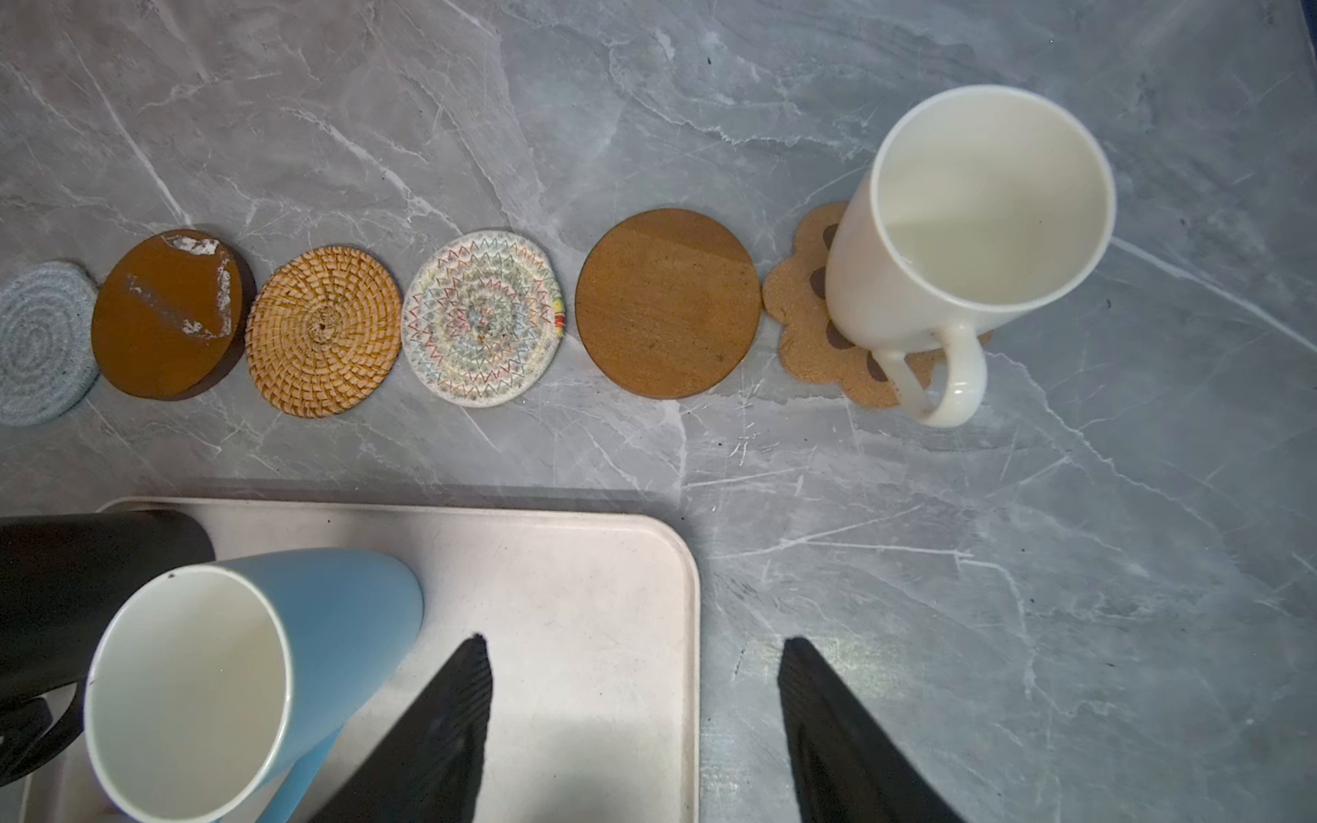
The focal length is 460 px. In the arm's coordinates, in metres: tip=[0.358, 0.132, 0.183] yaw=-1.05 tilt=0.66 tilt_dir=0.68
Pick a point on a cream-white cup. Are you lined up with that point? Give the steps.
Cream-white cup: pixel (981, 212)
Where the gripper would land if lowered straight down: (673, 552)
Error right in the image ≈ 0.145 m
Error up in the image ≈ 0.148 m
Image right, in the arm's axes = (cos(yaw), sin(yaw)) = (cos(-1.05), sin(-1.05)) = (0.498, -0.867)
Image up, in the arm's axes = (-sin(yaw), cos(yaw)) = (0.867, 0.498)
Move = error right × image right + error up × image up = 0.145 × (0.498, -0.867) + 0.148 × (0.867, 0.498) = (0.201, -0.052) m
Goal = tip + move = (0.358, 0.132) + (0.201, -0.052) = (0.559, 0.080) m
Length of the move = √(0.201² + (-0.052)²) = 0.208 m
Lined up (within 0.02 m)? 0.208 ≥ 0.02, so no
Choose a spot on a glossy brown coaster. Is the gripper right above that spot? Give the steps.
Glossy brown coaster: pixel (669, 281)
Where the gripper would land if lowered straight down: (673, 552)
Error right in the image ≈ 0.001 m
Error up in the image ≈ 0.146 m
Image right, in the arm's axes = (cos(yaw), sin(yaw)) = (cos(-1.05), sin(-1.05)) = (0.498, -0.867)
Image up, in the arm's axes = (-sin(yaw), cos(yaw)) = (0.867, 0.498)
Move = error right × image right + error up × image up = 0.001 × (0.498, -0.867) + 0.146 × (0.867, 0.498) = (0.127, 0.072) m
Goal = tip + move = (0.358, 0.132) + (0.127, 0.072) = (0.485, 0.204) m
Length of the move = √(0.127² + 0.072²) = 0.146 m
Lined up (within 0.02 m)? 0.146 ≥ 0.02, so no
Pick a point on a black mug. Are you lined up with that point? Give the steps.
Black mug: pixel (93, 570)
Where the gripper would land if lowered straight down: (673, 552)
Error right in the image ≈ -0.288 m
Error up in the image ≈ -0.003 m
Image right, in the arm's axes = (cos(yaw), sin(yaw)) = (cos(-1.05), sin(-1.05)) = (0.498, -0.867)
Image up, in the arm's axes = (-sin(yaw), cos(yaw)) = (0.867, 0.498)
Move = error right × image right + error up × image up = -0.288 × (0.498, -0.867) + (-0.003) × (0.867, 0.498) = (-0.146, 0.248) m
Goal = tip + move = (0.358, 0.132) + (-0.146, 0.248) = (0.212, 0.380) m
Length of the move = √((-0.146)² + 0.248²) = 0.288 m
Lined up (within 0.02 m)? 0.288 ≥ 0.02, so no
